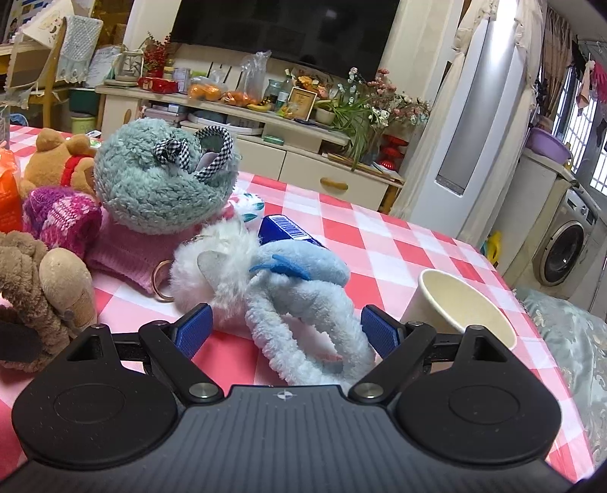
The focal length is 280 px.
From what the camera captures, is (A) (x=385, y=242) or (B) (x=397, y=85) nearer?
(A) (x=385, y=242)

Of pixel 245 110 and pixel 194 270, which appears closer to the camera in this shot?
pixel 194 270

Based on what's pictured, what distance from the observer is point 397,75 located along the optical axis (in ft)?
4.029

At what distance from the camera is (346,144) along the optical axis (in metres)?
1.220

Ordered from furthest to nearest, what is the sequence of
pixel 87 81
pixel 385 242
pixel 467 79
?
pixel 87 81, pixel 467 79, pixel 385 242

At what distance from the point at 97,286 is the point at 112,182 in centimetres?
6.9

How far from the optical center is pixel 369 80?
122.2 centimetres

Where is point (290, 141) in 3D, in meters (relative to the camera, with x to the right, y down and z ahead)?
(-0.008, -0.464, 1.242)

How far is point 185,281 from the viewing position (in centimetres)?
15.2

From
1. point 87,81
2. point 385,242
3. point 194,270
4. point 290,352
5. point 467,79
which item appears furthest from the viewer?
point 87,81

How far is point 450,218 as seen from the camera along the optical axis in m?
1.153

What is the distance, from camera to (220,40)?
1.160m

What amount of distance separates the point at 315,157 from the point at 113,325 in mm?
1192

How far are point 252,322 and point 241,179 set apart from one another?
0.283 m

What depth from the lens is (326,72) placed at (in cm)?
123.3

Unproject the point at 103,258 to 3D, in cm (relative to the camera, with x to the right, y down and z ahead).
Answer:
(-12.6, 1.1, 15.7)

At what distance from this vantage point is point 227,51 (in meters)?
1.224

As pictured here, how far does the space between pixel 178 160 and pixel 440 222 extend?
1.272 meters

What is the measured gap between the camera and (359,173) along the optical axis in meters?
1.248

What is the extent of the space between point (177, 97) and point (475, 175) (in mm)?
1399

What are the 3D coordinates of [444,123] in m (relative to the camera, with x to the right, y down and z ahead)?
(0.680, -0.528, 1.043)

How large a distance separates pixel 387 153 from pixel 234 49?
0.977 m
